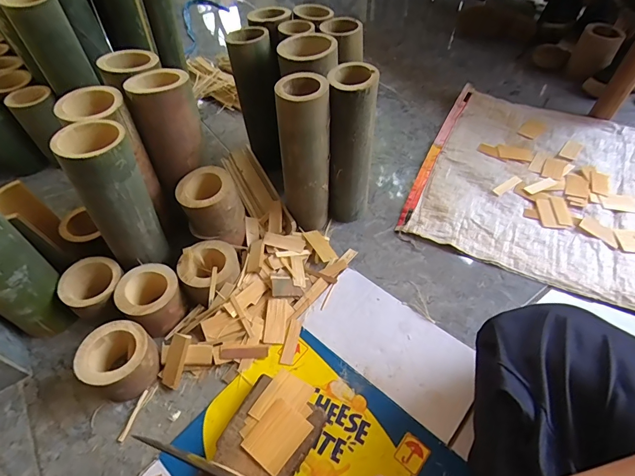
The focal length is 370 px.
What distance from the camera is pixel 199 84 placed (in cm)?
102.1

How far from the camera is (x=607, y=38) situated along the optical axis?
1038 millimetres

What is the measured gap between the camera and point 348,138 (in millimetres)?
596

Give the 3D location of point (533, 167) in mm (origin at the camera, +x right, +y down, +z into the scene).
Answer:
(494, -161, 840)

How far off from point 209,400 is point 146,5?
0.851 metres

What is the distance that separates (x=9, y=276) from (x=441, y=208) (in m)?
0.724

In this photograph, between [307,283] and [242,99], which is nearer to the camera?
[307,283]

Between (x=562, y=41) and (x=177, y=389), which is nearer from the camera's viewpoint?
(x=177, y=389)

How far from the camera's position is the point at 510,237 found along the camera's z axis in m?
0.704

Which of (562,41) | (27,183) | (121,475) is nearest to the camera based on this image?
(121,475)

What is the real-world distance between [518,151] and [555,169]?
0.094 metres

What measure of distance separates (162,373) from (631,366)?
57.5 centimetres

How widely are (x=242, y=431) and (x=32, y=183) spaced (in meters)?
0.749

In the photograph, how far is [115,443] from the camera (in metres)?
0.491

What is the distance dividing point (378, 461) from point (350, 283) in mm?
268

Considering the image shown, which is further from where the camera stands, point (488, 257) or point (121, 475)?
point (488, 257)

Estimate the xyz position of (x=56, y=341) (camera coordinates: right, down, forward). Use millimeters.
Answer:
(-417, 166, 588)

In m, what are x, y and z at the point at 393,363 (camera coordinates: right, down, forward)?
(0.114, 0.188, 0.549)

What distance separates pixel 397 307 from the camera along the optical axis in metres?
0.607

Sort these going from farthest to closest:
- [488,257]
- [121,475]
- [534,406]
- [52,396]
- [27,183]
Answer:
[27,183], [488,257], [52,396], [121,475], [534,406]

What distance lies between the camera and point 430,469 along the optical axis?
0.464 metres

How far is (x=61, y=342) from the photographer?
587 millimetres

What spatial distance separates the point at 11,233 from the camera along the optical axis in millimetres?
492
